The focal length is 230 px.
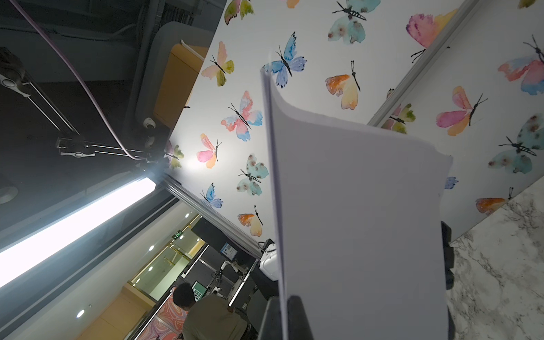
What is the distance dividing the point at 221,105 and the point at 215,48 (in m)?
0.159

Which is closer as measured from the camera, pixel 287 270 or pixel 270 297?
pixel 287 270

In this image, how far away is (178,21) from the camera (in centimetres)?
242.2

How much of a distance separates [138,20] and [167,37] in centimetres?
30.8

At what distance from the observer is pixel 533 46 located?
0.517m

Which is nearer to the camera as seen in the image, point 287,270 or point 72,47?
point 287,270

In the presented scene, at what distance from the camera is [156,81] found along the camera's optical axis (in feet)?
7.631

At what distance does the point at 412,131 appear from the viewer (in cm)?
65.4

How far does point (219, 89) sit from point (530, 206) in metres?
0.888

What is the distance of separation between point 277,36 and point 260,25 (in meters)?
0.059

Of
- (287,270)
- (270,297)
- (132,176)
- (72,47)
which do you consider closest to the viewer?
(287,270)

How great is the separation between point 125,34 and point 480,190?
9.327 ft

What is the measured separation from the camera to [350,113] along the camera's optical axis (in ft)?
2.261

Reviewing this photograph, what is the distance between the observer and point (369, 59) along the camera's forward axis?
632mm

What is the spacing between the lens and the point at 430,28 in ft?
1.855

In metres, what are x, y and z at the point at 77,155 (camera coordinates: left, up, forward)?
(0.534, 0.034, 0.649)

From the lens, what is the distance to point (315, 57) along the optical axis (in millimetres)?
672

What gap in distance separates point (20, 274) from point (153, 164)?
41.5cm

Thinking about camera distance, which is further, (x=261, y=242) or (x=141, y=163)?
(x=261, y=242)

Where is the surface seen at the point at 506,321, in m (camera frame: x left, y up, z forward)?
(-0.467, -0.281, 0.429)

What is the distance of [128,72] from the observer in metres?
2.376

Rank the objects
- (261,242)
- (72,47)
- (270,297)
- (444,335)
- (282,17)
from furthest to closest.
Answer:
(72,47)
(261,242)
(282,17)
(270,297)
(444,335)

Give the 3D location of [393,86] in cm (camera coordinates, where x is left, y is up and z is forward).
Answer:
(-33.5, 21.3, 63.0)
